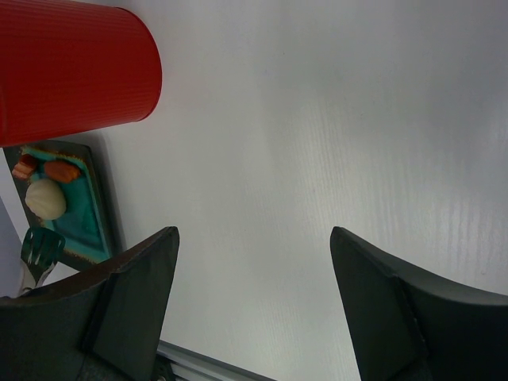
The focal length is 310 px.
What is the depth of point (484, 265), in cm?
20.6
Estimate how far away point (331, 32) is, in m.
0.204
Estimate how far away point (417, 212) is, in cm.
21.5
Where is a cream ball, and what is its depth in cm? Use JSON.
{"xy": [45, 198], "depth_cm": 41.9}
